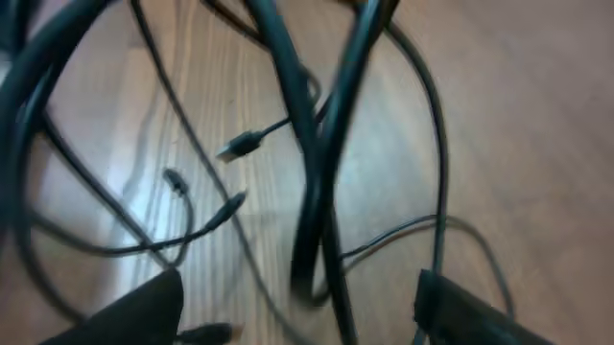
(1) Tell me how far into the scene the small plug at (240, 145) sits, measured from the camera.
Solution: 28.5 cm.
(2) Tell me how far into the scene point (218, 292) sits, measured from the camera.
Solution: 22.1 cm.
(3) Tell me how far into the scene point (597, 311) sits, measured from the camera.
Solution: 19.4 cm.
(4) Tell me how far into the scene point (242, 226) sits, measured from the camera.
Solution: 24.5 cm.
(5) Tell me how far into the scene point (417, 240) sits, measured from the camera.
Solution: 22.7 cm.
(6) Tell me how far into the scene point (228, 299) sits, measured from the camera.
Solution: 21.8 cm.
